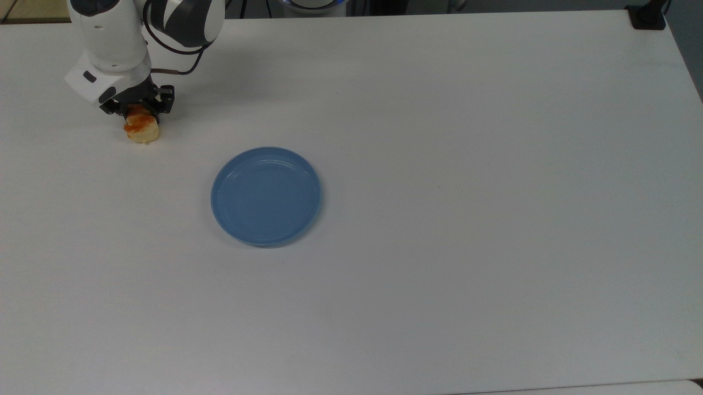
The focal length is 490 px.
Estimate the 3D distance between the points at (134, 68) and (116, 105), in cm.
19.0
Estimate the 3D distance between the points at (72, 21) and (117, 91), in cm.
13.3
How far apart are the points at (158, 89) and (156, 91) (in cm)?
0.5
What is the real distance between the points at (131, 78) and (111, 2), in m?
0.150
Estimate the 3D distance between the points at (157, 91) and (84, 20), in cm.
24.0
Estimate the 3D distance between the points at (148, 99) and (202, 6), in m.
0.254
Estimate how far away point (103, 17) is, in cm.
63.9
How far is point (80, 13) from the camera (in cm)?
63.5
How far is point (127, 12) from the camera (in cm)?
66.0
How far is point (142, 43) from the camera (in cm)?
74.3
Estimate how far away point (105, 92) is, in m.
0.751
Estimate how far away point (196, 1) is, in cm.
69.7
